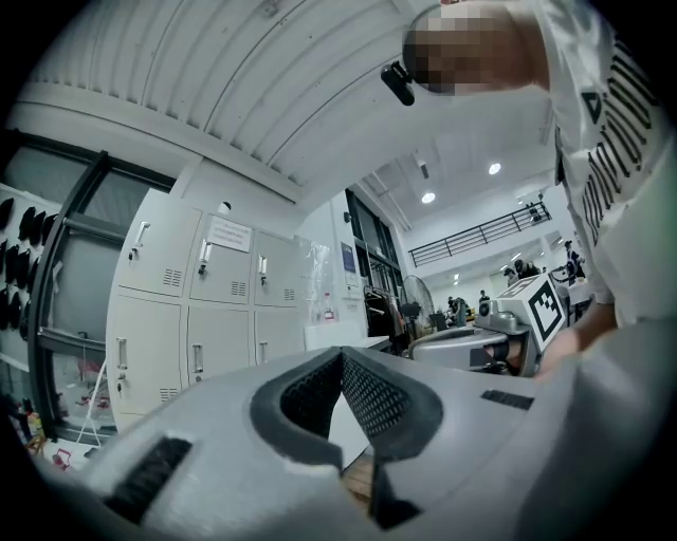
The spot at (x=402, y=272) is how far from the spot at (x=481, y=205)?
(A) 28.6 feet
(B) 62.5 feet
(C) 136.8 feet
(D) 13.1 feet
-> (D) 13.1 feet
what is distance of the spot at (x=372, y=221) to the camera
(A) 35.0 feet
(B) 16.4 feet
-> (B) 16.4 feet
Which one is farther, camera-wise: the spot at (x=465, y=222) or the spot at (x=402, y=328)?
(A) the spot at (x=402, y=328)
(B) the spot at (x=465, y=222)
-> (B) the spot at (x=465, y=222)
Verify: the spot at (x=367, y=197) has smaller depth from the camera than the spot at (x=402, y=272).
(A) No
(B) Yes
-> (B) Yes
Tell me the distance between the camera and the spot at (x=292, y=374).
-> 0.2 feet
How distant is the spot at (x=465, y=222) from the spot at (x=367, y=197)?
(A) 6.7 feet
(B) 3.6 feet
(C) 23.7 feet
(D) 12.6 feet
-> (D) 12.6 feet
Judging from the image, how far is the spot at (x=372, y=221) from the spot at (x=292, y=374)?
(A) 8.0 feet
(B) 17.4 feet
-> (B) 17.4 feet
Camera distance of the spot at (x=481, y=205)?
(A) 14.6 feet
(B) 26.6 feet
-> (A) 14.6 feet
